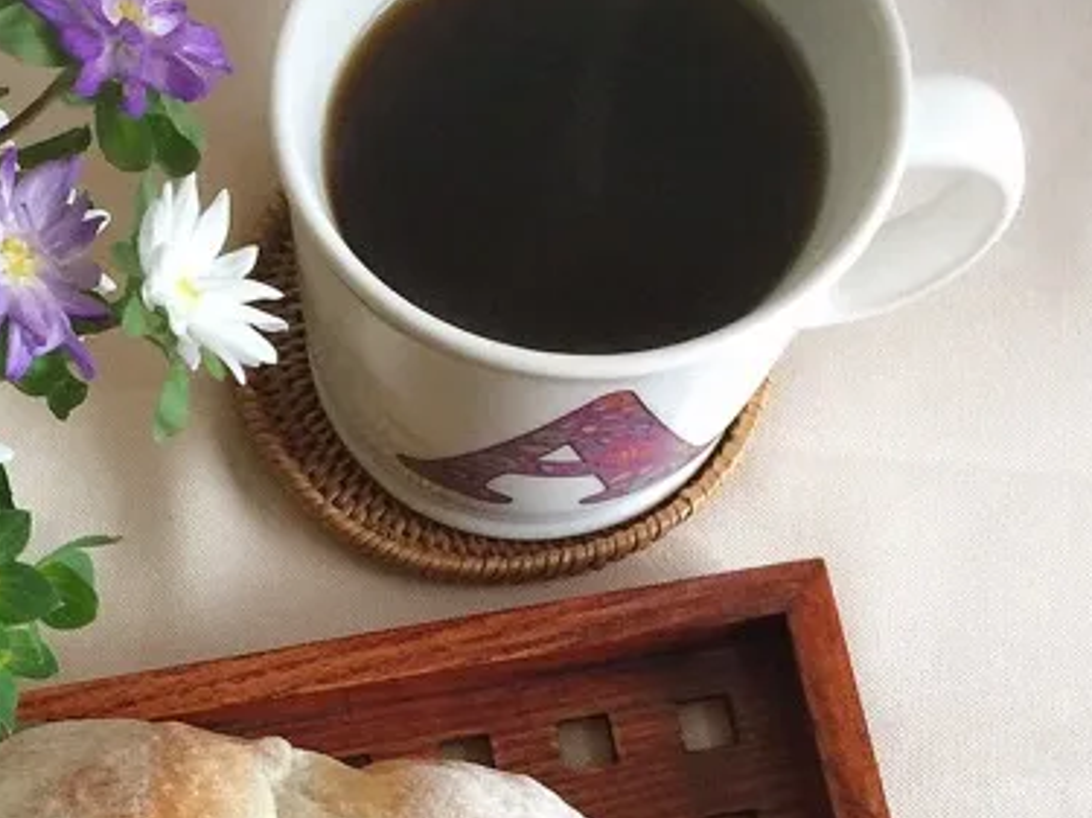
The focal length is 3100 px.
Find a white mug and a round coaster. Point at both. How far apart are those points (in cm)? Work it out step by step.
White mug: pixel (636, 400), depth ≈ 45.7 cm
Round coaster: pixel (400, 525), depth ≈ 52.8 cm
Offset in the image plane ≈ 3.1 cm
Depth offset = 52.8 - 45.7 = 7.1 cm
Straight-line distance = √(offset in the image plane² + depth offset²) = √(3.1² + 7.1²) = 7.7 cm
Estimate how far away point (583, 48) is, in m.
0.482
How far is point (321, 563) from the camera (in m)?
0.538
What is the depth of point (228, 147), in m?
0.551
